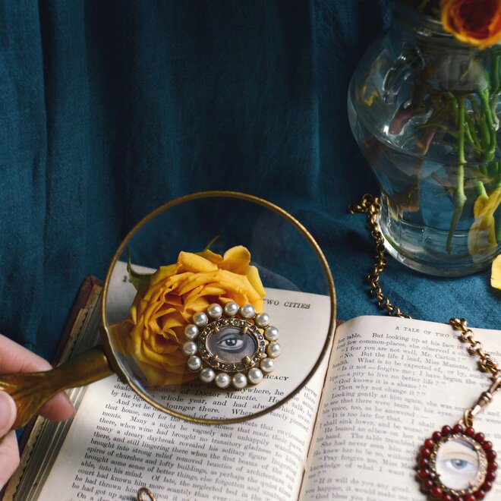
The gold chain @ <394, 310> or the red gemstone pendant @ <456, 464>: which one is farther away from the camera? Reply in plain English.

My answer is the gold chain.

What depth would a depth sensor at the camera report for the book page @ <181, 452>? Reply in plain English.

About 19.8in from the camera.

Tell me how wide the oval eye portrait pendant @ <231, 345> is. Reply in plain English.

My estimate is 1.7in.

